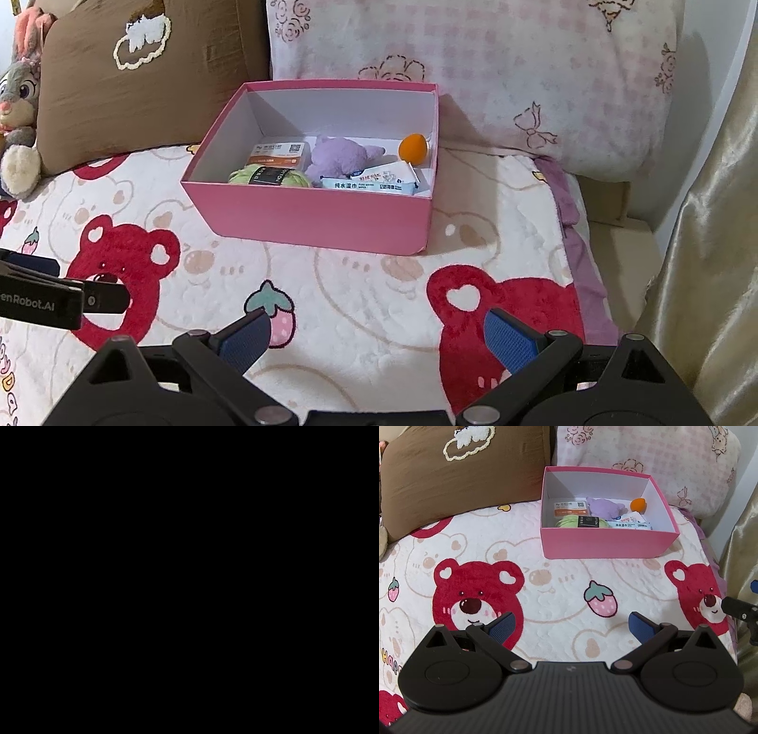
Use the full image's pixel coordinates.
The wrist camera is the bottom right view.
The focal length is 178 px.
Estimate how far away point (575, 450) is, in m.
0.356
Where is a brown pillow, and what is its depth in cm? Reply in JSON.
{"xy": [462, 468], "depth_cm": 32.3}
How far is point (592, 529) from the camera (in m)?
0.297
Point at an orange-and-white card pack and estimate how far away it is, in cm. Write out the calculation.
Pixel: (569, 509)
Endpoints: (553, 509), (587, 506)
Size in the image = √((587 − 553)² + (509 − 506)²) = 34 px
Physical size ≈ 8.4 cm
Distance from the camera = focal length × physical size ÷ size in the image = 178 × 8.4 ÷ 34 = 44.0 cm
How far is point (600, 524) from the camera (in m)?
0.347
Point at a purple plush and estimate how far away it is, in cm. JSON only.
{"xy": [605, 507], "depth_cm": 41.9}
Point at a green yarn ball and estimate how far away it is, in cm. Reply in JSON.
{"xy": [580, 522], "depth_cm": 34.5}
